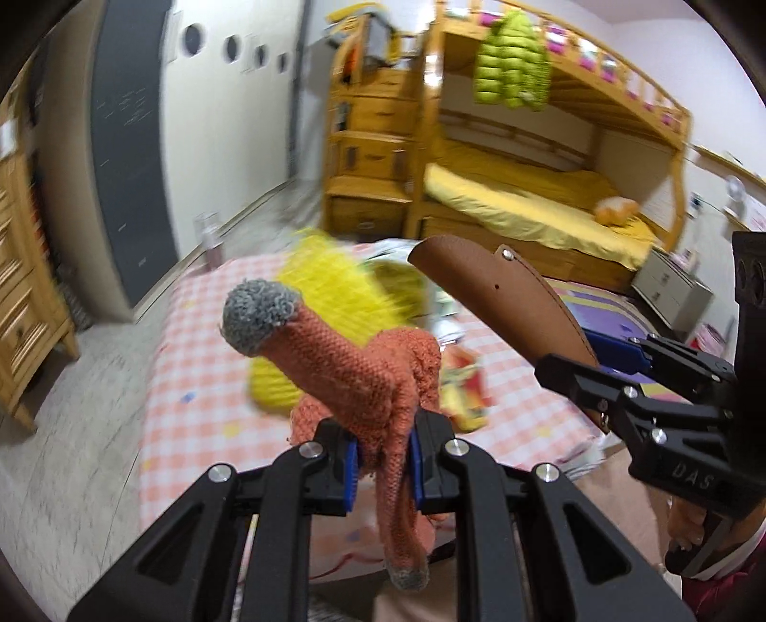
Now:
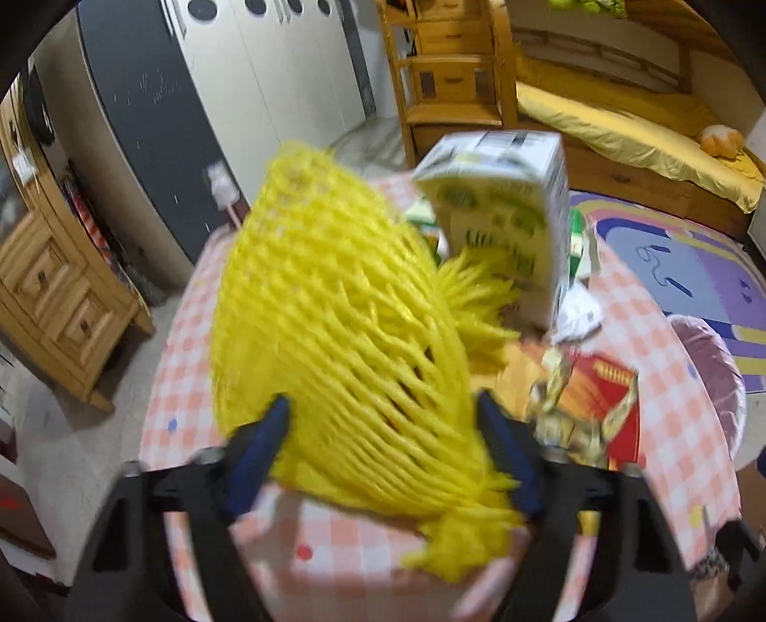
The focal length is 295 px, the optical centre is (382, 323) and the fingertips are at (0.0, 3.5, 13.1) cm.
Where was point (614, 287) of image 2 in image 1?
[469, 321]
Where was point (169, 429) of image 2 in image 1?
[184, 400]
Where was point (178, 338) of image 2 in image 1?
[179, 339]
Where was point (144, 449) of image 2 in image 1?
[155, 419]
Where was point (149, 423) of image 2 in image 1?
[159, 399]
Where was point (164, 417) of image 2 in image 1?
[178, 393]
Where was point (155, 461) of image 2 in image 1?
[173, 426]
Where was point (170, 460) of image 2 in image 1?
[189, 421]
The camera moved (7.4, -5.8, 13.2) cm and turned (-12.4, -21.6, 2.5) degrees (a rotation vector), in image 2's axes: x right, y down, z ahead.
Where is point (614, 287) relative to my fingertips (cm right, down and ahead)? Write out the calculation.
In image 1: (469, 321)
Lens distortion: too large to triangulate
Depth ≈ 17.5 cm
Right of the camera ≈ 18.0 cm
Down from the camera ≈ -2.8 cm
Offset = (right, down, depth) − fingertips = (18.0, -2.8, 17.5) − (0.0, 3.5, 13.1) = (18.0, -6.3, 4.4) cm
Between the fingers? no
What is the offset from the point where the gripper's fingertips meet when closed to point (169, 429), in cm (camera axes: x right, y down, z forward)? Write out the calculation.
In image 1: (184, 400)
Lens distortion: too large to triangulate
Depth ≈ 17.3 cm
Right of the camera ≈ -16.4 cm
Down from the camera ≈ 8.2 cm
Offset = (right, down, depth) − fingertips = (-16.4, 8.2, 17.3) − (0.0, 3.5, 13.1) = (-16.4, 4.7, 4.2) cm
Between the fingers? no
